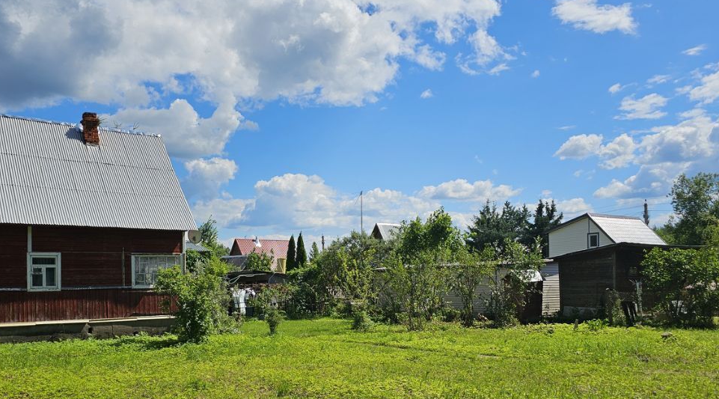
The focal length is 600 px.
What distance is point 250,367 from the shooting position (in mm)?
12167

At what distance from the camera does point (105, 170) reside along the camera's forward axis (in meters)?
21.5

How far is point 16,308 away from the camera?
1743cm

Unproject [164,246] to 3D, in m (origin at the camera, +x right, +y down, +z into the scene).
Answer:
(-6.89, 1.67, 20.80)

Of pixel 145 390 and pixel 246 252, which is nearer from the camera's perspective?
pixel 145 390

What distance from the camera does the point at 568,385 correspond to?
31.6 feet

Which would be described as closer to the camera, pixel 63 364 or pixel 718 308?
pixel 63 364

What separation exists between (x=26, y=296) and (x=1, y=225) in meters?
2.27

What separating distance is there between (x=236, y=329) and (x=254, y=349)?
16.5 feet

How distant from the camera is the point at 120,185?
2111 centimetres

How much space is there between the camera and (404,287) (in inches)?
852

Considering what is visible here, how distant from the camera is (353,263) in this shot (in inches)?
1137

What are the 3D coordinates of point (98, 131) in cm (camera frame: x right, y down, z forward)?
(-1015, -264, 2260)

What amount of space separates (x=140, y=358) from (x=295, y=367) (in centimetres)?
430

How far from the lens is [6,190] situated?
18396 millimetres

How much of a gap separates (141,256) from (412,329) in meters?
9.56

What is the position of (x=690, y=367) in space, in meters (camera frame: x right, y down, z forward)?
(5.89, 2.99, 11.10)

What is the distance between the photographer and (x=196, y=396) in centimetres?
952

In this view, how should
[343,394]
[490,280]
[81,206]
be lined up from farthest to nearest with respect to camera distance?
[490,280], [81,206], [343,394]

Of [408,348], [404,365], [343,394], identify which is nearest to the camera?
[343,394]

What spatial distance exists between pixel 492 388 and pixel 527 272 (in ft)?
46.8

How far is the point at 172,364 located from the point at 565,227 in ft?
109

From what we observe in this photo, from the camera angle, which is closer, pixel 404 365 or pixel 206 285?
pixel 404 365
